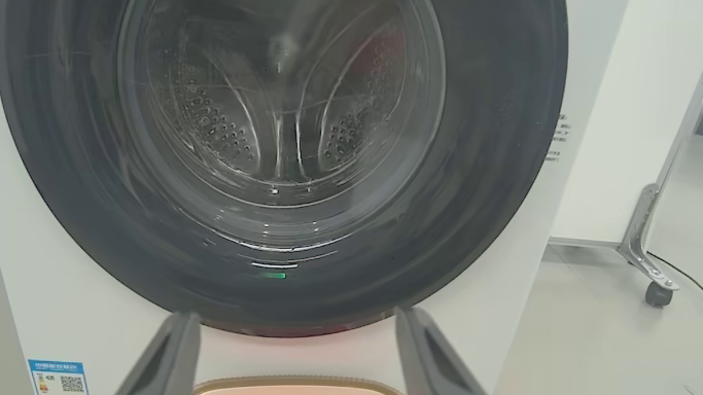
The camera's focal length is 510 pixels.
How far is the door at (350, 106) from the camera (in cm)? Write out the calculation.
Physical span ≈ 48.6 cm
Opposite edges: (3, 106), (560, 106)
Span in the image = 560 − 3 = 557 px
Depth = focal length × physical span / span in the image = 510 × 48.6 / 557 = 44.5 cm
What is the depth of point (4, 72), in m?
0.427
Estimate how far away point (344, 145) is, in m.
0.524
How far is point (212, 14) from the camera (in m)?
0.469
